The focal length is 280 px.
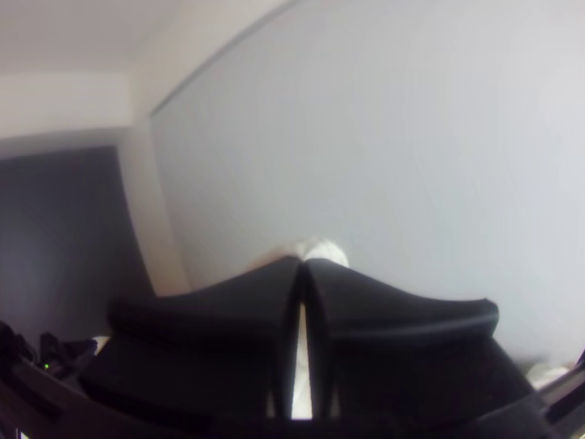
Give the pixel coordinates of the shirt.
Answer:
(322, 250)

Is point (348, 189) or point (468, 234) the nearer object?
point (468, 234)

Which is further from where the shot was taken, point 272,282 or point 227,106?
point 227,106

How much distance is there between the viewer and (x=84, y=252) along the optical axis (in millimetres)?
1411

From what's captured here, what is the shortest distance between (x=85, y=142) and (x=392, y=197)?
182.2cm

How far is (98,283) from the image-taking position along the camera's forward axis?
144.9cm

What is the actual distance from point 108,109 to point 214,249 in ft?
3.60

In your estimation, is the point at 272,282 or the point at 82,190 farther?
the point at 82,190

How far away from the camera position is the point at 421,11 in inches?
19.74

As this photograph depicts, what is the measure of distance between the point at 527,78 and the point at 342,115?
0.51 meters

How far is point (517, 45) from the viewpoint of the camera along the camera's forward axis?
1.297ft

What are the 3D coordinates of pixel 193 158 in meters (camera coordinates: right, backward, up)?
(-0.418, -1.106, 0.246)

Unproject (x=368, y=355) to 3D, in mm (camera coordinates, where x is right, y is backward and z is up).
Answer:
(12, -40, -22)

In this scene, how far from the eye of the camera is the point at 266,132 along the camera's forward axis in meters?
0.86

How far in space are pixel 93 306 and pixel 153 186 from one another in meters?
0.91

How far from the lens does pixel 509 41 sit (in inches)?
15.90

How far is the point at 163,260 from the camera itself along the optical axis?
1.51 m

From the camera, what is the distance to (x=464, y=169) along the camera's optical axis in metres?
0.57
